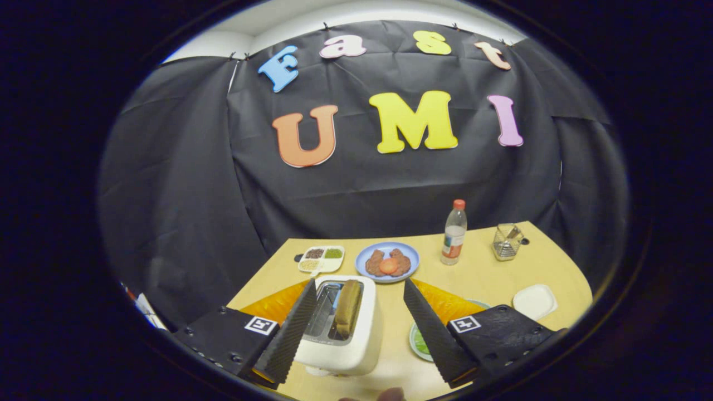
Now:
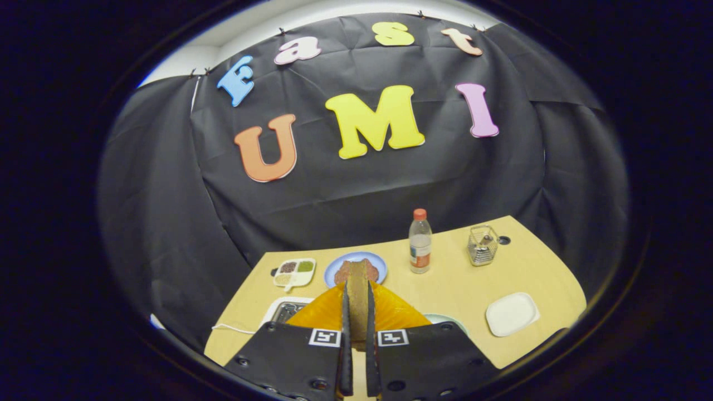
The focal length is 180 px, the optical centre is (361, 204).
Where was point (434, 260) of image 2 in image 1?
[463, 253]
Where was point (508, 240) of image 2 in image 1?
[527, 242]
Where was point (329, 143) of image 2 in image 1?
[368, 137]
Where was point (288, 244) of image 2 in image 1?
[311, 232]
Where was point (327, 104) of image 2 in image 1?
[371, 101]
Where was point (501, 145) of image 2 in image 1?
[524, 155]
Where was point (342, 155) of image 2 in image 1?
[380, 149]
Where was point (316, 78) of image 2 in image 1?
[361, 74]
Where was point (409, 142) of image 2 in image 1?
[443, 144]
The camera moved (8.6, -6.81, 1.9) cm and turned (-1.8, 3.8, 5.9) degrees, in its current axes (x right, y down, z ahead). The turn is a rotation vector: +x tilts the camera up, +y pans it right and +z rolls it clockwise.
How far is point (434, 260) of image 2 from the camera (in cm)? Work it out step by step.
Match in image 1: (463, 253)
Lens distortion: too large to triangulate
Estimated depth ~ 53.3 cm
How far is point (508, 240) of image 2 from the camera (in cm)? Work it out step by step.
Match in image 1: (527, 242)
Lens distortion: too large to triangulate
Estimated depth ~ 48.1 cm
